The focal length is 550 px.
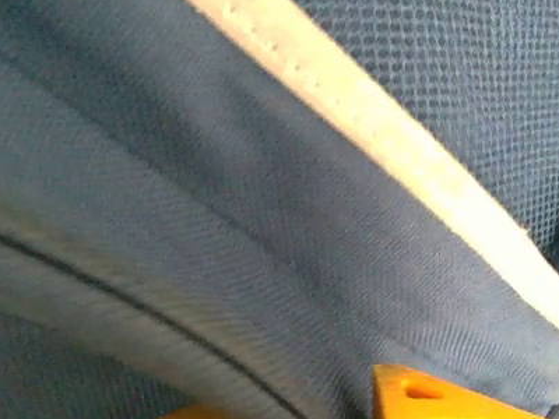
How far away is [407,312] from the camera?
0.332 ft

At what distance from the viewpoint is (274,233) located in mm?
89

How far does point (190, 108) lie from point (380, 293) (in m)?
0.047

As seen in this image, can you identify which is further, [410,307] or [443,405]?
[410,307]

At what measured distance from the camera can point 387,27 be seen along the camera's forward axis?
0.286 feet

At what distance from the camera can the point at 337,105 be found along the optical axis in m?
0.086

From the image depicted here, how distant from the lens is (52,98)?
0.071m

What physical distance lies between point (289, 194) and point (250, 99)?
0.055 feet

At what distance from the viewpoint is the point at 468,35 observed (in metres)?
0.092

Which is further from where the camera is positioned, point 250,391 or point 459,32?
point 459,32

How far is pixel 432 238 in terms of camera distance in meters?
0.099

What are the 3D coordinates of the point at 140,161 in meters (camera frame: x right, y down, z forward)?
(-0.019, -0.007, 0.077)

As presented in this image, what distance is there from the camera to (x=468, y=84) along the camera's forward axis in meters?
0.095

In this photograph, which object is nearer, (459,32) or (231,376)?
(231,376)

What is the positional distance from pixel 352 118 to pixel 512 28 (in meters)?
0.037

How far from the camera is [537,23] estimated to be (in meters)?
0.098

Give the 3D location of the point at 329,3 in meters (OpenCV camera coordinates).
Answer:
(0.008, -0.032, 0.083)

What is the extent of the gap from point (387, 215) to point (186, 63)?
0.043 meters

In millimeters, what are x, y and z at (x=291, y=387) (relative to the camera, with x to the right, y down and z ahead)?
(2, 24, 74)

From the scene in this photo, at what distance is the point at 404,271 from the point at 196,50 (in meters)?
0.053
